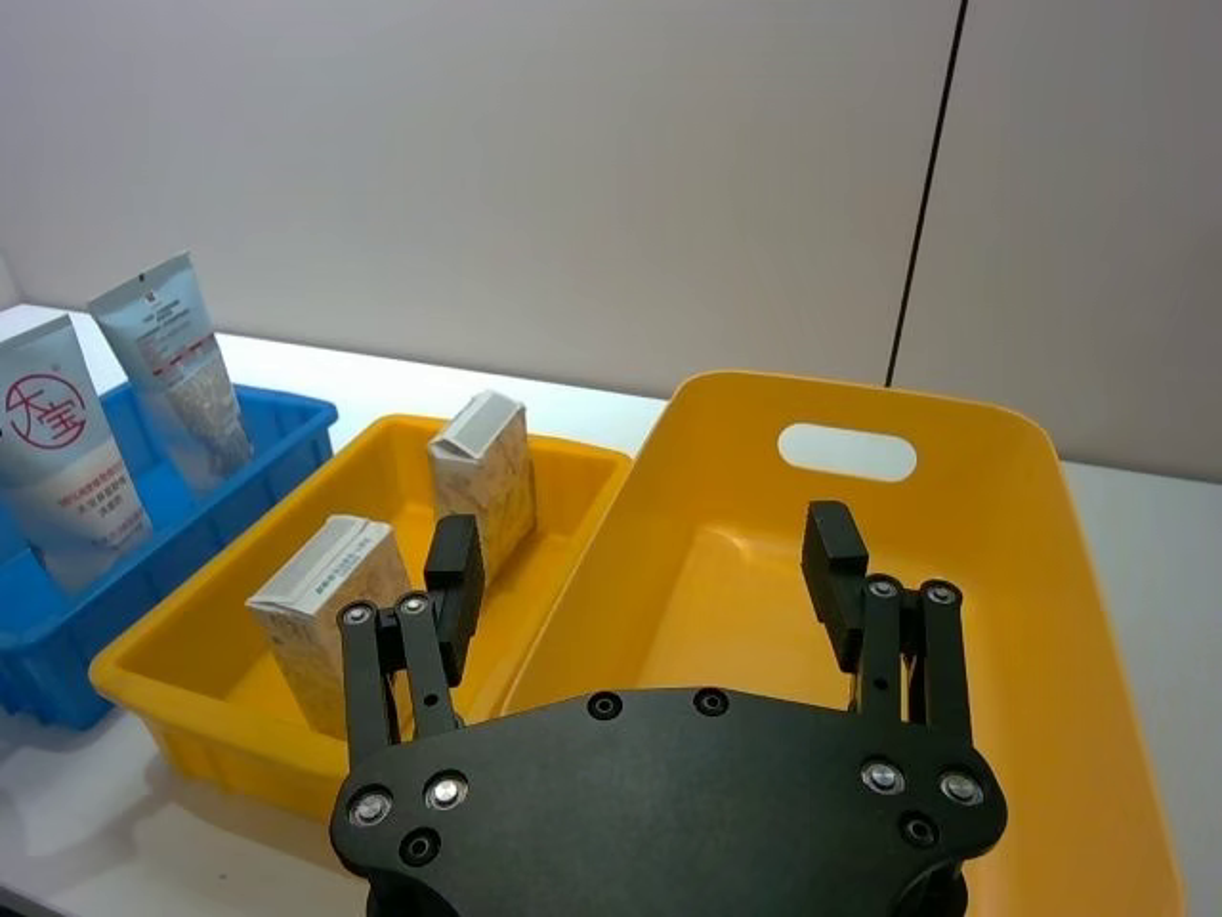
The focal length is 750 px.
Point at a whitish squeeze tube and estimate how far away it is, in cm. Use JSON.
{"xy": [182, 362], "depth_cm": 45.6}
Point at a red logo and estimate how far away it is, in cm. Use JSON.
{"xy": [46, 411], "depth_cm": 36.9}
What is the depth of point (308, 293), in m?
0.75
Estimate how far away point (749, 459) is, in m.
0.48
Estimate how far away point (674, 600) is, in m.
0.46
